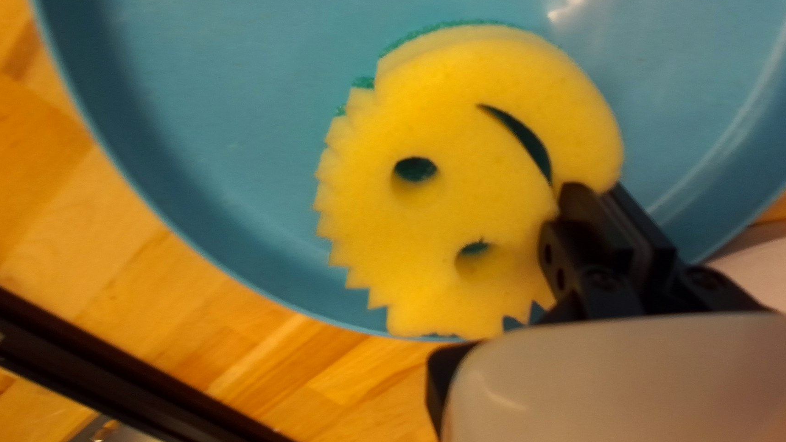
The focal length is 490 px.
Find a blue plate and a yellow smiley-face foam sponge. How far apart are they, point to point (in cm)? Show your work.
Blue plate: pixel (210, 65), depth ~ 16.3 cm
Yellow smiley-face foam sponge: pixel (434, 203), depth ~ 15.3 cm
Difference across the image ~ 8.7 cm
Depth difference = 16.3 - 15.3 = 1.0 cm
Distance = sqrt(difference across the image**2 + depth difference**2) = sqrt(8.7**2 + 1.0**2) = 8.8 cm
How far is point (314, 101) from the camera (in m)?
0.172
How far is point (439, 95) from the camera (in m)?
0.137
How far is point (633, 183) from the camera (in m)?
0.198
